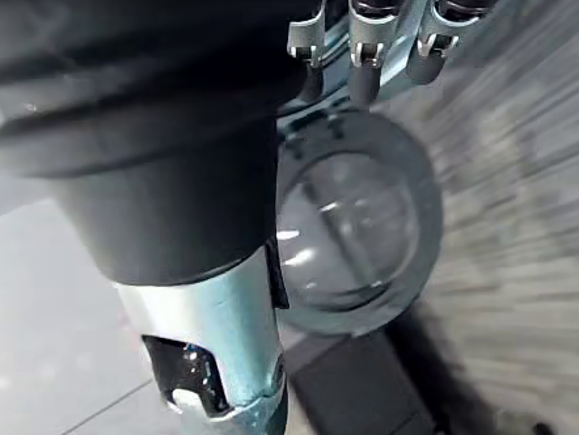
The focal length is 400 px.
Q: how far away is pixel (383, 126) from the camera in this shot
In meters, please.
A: 0.62 m.
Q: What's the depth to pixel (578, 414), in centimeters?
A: 105 cm.
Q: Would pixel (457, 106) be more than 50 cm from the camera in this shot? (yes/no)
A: Yes.
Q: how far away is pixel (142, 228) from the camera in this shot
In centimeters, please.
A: 7 cm.
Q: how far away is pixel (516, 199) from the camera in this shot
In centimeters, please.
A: 86 cm.
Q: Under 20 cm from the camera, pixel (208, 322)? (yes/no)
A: Yes.
